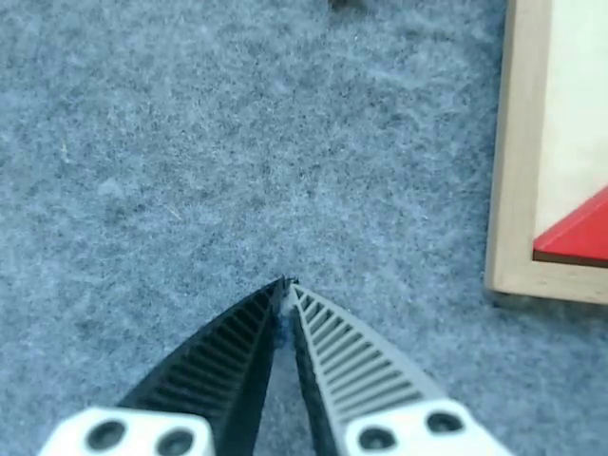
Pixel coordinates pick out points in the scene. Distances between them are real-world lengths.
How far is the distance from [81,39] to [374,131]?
10.0cm

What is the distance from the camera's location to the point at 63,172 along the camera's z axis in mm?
138

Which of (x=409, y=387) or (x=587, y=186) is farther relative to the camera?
(x=587, y=186)

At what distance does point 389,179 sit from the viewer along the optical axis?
0.427 feet

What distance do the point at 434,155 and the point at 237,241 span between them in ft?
0.215

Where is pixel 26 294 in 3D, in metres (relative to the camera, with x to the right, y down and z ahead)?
(-0.088, 0.021, 0.137)

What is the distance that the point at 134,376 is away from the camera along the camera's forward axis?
13.4 centimetres

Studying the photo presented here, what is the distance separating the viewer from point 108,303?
13.5 cm

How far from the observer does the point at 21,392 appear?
13.5 centimetres

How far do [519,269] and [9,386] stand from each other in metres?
0.158

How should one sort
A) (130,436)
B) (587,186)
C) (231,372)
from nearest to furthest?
(130,436) < (231,372) < (587,186)

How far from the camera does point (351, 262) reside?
5.10 inches

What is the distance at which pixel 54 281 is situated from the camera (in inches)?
5.38

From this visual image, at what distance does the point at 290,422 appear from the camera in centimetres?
12.6

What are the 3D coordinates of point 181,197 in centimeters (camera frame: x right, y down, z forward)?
(-3.8, -1.0, 13.5)

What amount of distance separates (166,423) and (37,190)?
10.1 centimetres

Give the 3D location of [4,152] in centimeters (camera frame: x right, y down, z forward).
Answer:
(-9.8, -2.5, 14.1)

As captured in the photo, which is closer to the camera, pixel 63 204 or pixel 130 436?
pixel 130 436

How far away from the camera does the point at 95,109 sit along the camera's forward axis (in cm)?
13.8

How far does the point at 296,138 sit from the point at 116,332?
83 millimetres

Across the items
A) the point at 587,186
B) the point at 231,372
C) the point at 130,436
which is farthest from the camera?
the point at 587,186

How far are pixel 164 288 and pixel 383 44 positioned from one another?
0.101 metres

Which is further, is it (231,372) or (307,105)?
(307,105)
